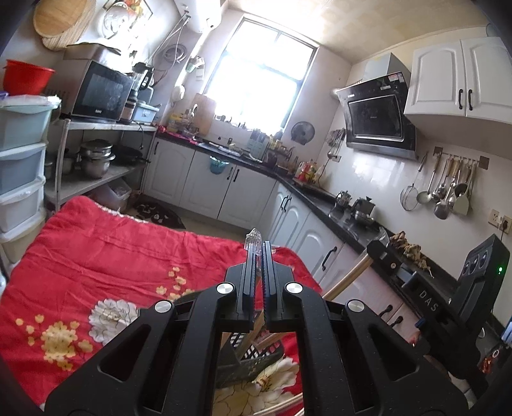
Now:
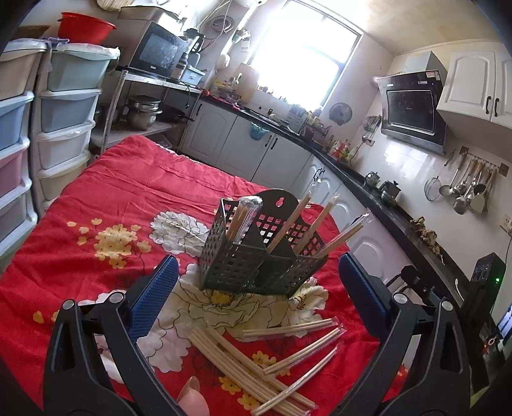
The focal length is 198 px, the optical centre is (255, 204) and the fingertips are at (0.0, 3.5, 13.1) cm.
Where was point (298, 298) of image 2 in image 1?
[260, 382]
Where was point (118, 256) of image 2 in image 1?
[64, 359]
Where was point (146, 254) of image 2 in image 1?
[89, 354]
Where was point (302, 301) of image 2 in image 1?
[266, 383]
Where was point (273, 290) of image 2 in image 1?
[231, 378]
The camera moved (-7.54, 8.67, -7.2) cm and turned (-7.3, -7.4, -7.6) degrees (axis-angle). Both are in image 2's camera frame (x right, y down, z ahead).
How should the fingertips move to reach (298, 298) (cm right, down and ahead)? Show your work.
In image 1: (260, 382)
Lens distortion: too large to triangulate
Depth ≈ 32.6 cm
Right of the camera ≈ 7.9 cm
Down from the camera ≈ 17.3 cm
From the fingertips = (right, down, depth) − fingertips = (7.9, 17.3, 32.6) − (0.0, 3.5, 13.1) = (7.9, 13.8, 19.5) cm
Would closing now pinch that exact spot? no
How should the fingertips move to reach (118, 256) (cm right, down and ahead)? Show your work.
In image 1: (64, 359)
Lens distortion: too large to triangulate
Depth ≈ 22.7 cm
Right of the camera ≈ -19.6 cm
Down from the camera ≈ 7.6 cm
From the fingertips = (right, down, depth) − fingertips = (-19.6, 7.6, 22.7) − (0.0, 3.5, 13.1) = (-19.6, 4.1, 9.6) cm
Would closing now pinch that exact spot? no
